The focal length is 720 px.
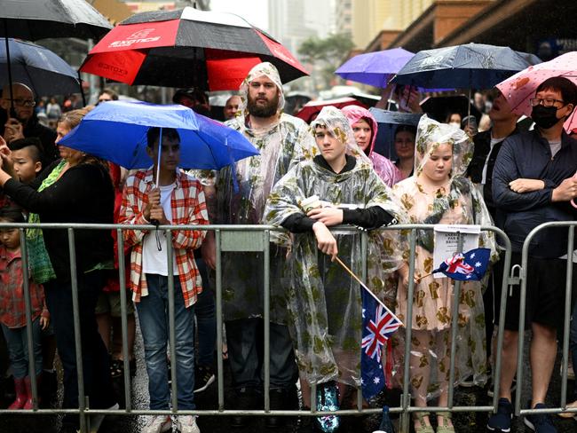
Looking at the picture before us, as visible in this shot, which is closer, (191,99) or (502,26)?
(191,99)

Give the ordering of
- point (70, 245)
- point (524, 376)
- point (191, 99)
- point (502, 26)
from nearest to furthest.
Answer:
point (70, 245) → point (524, 376) → point (191, 99) → point (502, 26)

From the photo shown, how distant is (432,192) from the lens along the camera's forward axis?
4660 mm

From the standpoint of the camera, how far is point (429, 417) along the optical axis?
488 cm

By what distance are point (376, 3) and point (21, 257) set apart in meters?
63.2

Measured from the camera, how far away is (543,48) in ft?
49.5

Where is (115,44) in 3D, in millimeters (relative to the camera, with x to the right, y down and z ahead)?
(-1184, -1178, 4945)

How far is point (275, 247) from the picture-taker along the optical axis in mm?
4801

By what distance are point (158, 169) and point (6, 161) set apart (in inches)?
43.5

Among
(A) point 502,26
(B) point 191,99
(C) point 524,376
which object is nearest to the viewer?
(C) point 524,376

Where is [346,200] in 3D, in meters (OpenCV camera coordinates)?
(0.36, -0.10, 4.49)

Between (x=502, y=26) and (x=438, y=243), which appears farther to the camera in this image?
(x=502, y=26)

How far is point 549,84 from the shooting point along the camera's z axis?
474 centimetres

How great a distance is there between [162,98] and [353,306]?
1862cm

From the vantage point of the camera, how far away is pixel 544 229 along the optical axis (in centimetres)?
464

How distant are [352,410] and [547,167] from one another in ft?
6.67

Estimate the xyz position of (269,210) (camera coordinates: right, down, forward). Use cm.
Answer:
(-12, -4, 445)

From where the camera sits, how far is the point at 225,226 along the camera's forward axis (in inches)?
171

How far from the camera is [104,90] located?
37.8ft

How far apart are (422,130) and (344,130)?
58cm

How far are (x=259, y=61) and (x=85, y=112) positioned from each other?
5.76 ft

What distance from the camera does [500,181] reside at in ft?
15.8

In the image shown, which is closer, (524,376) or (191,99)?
(524,376)
